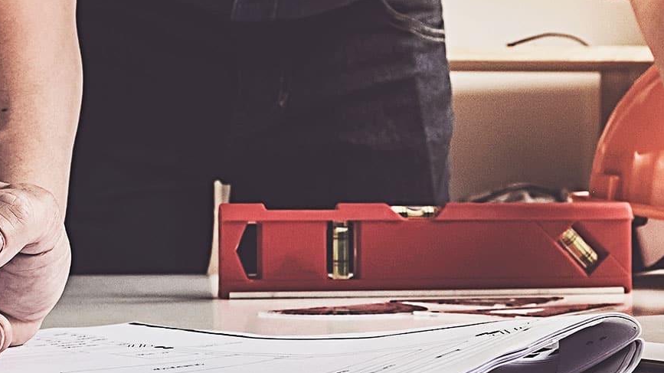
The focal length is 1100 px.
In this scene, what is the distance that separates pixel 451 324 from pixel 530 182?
1453 mm

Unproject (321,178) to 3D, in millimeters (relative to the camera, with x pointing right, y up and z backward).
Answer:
(-11, 8, -1193)

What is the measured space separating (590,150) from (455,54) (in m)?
0.38

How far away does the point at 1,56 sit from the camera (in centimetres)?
70

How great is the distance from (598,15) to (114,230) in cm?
121

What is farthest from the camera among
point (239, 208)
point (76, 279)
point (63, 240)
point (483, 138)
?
point (483, 138)

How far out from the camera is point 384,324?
2.12 ft

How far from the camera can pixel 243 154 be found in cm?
117

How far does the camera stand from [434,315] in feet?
2.27

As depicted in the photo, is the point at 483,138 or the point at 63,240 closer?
the point at 63,240

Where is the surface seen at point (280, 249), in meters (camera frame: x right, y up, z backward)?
(-0.04, -0.05, -0.84)

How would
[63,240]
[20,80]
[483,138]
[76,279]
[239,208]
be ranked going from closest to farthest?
[63,240]
[20,80]
[239,208]
[76,279]
[483,138]

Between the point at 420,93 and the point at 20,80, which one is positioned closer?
the point at 20,80

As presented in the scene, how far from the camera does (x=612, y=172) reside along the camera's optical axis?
117 centimetres

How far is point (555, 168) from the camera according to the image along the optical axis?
6.78 feet

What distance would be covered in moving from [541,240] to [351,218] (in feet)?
0.50

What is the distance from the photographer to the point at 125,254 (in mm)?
1201

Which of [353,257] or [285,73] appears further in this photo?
[285,73]

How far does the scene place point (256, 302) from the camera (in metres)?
0.82

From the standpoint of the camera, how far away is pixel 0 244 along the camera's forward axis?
47cm

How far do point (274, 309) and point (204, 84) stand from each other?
45 cm

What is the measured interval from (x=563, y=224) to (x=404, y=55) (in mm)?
404

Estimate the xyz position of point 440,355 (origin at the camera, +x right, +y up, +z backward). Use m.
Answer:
(0.04, -0.06, -0.39)
